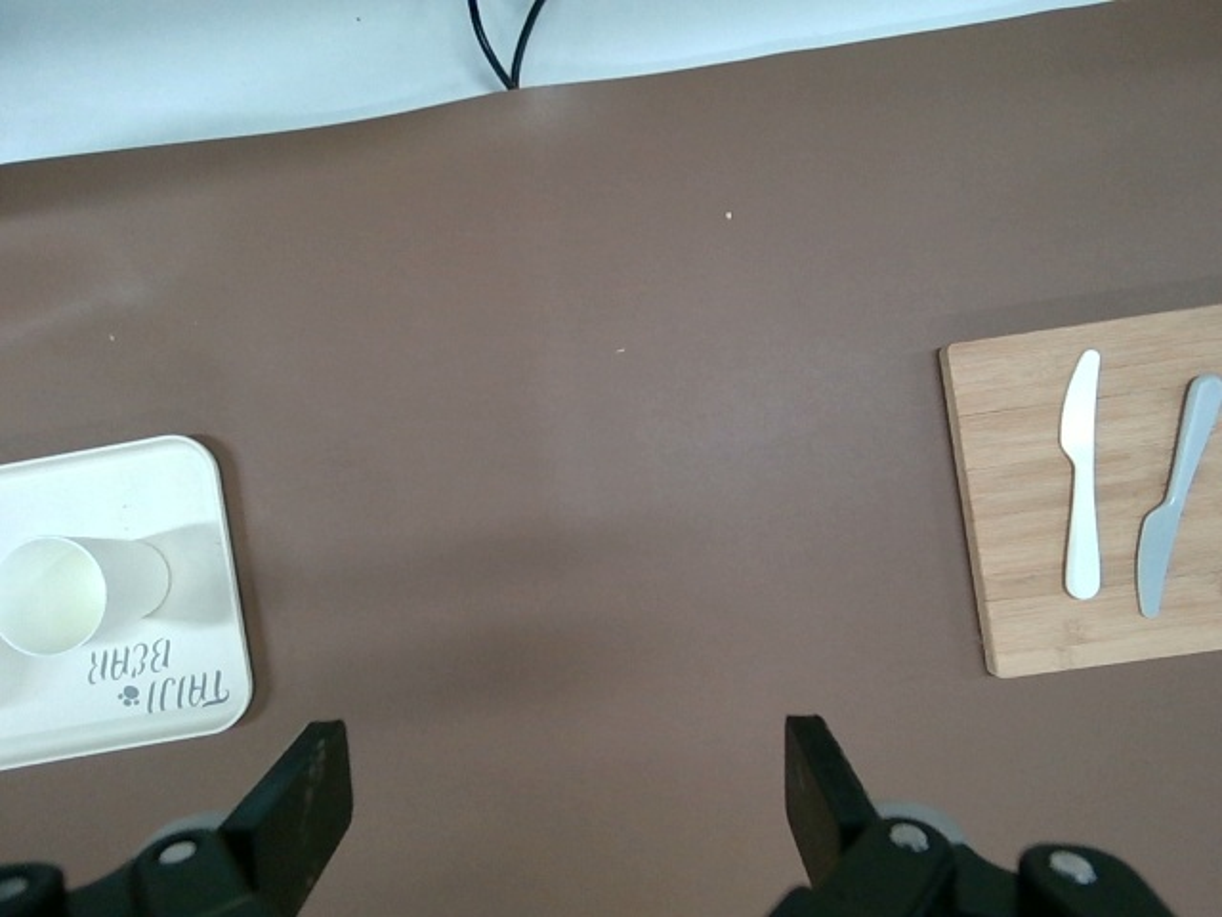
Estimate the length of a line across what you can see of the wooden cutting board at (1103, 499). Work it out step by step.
Actual span ~ 23.7 cm
Endpoints: (1079, 325), (1127, 660)
Apparent span = sqrt((1127 - 1079)**2 + (660 - 325)**2) = 338 px
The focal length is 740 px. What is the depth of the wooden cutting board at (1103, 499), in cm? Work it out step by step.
Depth = focal length * actual span / apparent span = 740 * 23.7 / 338 = 51.9 cm
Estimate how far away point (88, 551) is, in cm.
47.4
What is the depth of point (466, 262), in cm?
54.4
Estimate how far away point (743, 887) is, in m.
0.53
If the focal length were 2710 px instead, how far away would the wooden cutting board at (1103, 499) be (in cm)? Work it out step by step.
Depth = focal length * actual span / apparent span = 2710 * 23.7 / 338 = 190.0 cm
